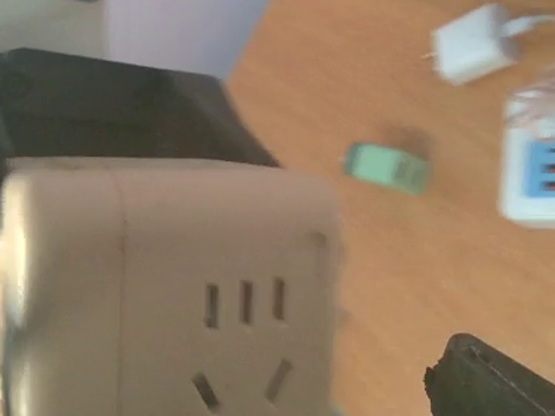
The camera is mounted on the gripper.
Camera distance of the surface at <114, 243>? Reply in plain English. In this image, the depth of the surface at <114, 243> is roughly 0.085 m.
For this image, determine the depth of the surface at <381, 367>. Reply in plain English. In this image, the depth of the surface at <381, 367> is roughly 0.433 m.
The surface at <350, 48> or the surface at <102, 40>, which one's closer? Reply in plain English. Between the surface at <102, 40> and the surface at <350, 48>, the one that comes first in depth is the surface at <102, 40>.
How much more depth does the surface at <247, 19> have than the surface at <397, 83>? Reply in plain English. The difference in camera distance, the surface at <247, 19> minus the surface at <397, 83>, is 0.228 m.
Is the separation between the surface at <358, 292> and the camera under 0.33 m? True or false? false
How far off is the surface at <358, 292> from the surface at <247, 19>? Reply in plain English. The straight-line distance between the surface at <247, 19> and the surface at <358, 292> is 0.395 m.
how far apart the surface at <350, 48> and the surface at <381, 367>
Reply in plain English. The surface at <350, 48> and the surface at <381, 367> sit about 0.273 m from each other.
